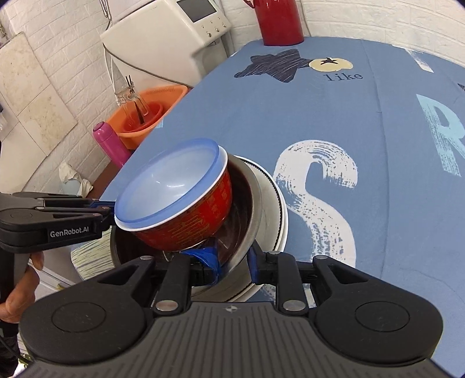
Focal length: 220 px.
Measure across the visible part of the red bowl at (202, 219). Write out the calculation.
True size: about 6.5 cm
Opposite edges: (153, 247), (232, 193)
Size in pixels = sqrt((232 - 153)^2 + (247 - 193)^2) = 96 px
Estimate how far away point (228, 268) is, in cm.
11.6
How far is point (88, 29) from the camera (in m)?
0.59
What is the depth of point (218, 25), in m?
0.59
